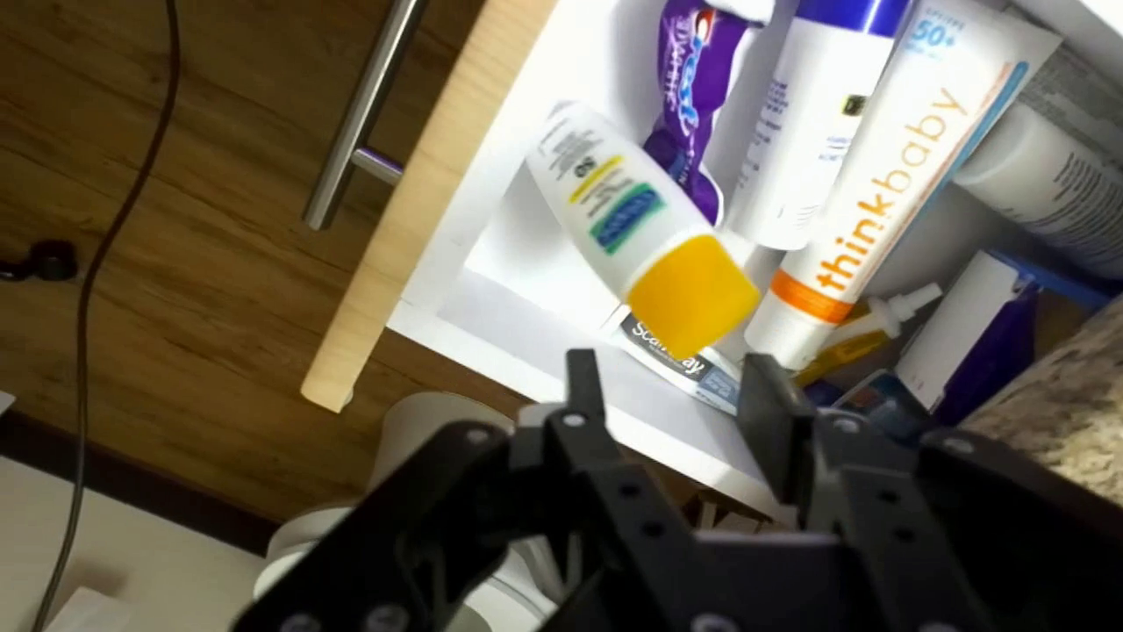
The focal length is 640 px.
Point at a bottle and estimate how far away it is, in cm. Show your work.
Position in the image: (633, 222)
Edges: (589, 263), (680, 189)
Size in the image = √((680 − 589)² + (263 − 189)²) = 117 px
Real size ≈ 4.2 cm
Distance from the camera = focal length × real size ÷ size in the image = 640 × 4.2 ÷ 117 = 23.0 cm
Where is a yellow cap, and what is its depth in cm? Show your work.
Position in the image: (691, 299)
Edges: (651, 330), (734, 263)
Size in the image = √((734 − 651)² + (330 − 263)²) = 107 px
Real size ≈ 3.7 cm
Distance from the camera = focal length × real size ÷ size in the image = 640 × 3.7 ÷ 107 = 22.1 cm
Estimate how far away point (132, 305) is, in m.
1.237
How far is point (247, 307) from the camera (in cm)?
123.6
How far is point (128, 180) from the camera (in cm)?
109.4
